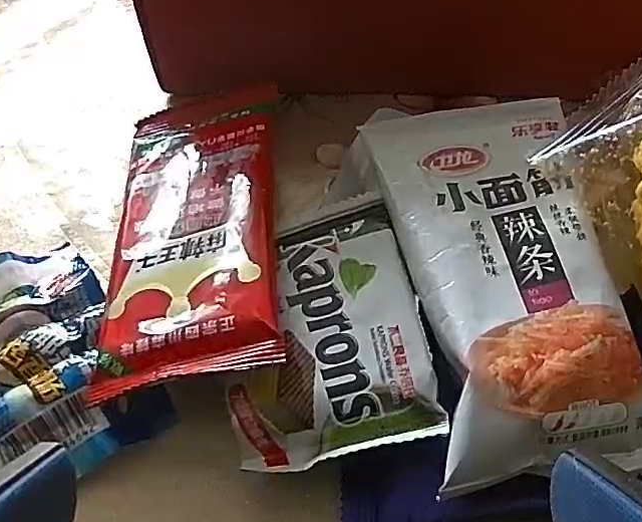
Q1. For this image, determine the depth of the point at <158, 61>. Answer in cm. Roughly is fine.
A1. Depth: 27 cm.

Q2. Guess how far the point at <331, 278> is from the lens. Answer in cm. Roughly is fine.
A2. 21 cm or so.

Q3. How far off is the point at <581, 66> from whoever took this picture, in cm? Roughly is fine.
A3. Its depth is about 25 cm.

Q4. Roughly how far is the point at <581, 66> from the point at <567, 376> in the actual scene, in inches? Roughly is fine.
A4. Roughly 5 in.

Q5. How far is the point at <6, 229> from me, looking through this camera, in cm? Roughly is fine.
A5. That's 25 cm.

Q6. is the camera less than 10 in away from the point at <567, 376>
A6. yep

